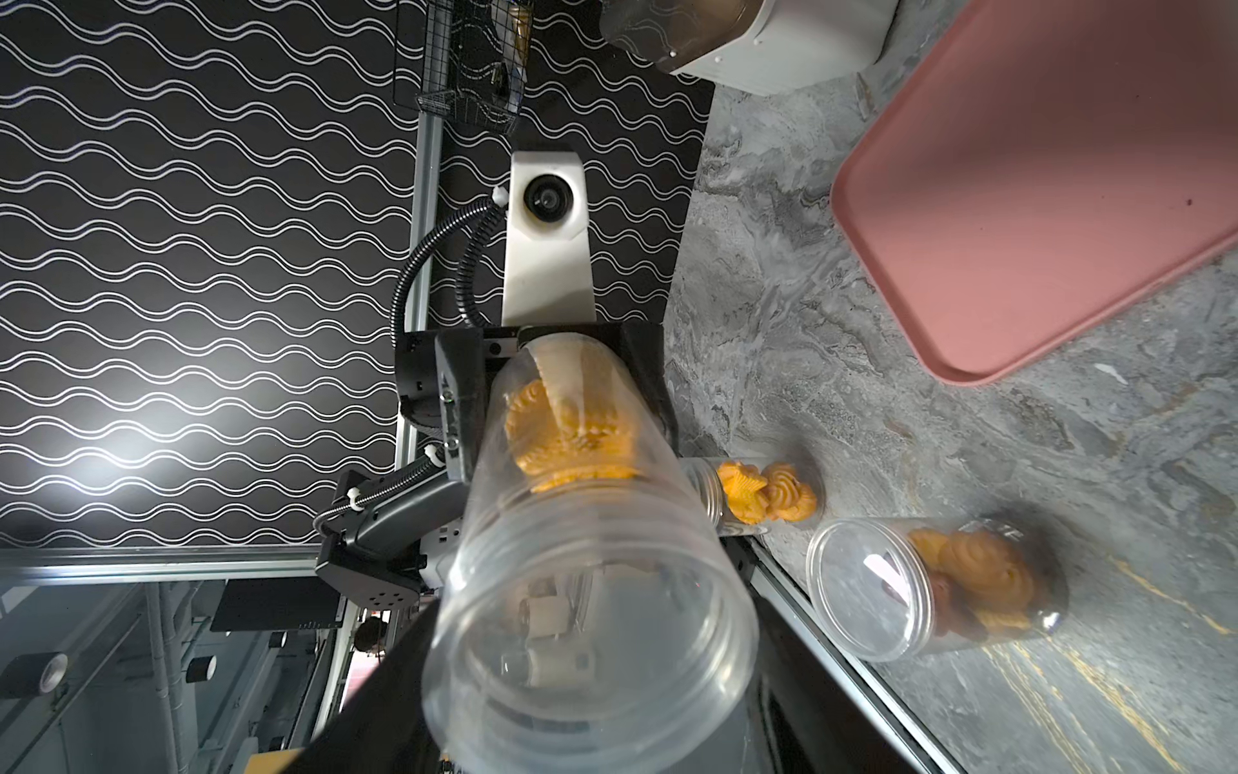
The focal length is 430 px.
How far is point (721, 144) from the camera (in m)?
0.604
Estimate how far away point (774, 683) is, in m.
0.085
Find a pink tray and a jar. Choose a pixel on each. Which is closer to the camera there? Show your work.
Pink tray: pixel (1038, 184), depth ≈ 26.1 cm
Jar: pixel (913, 587), depth ≈ 20.4 cm
Compare the depths: 20.4 < 26.1
Closer to the camera: jar
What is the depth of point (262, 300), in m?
0.595
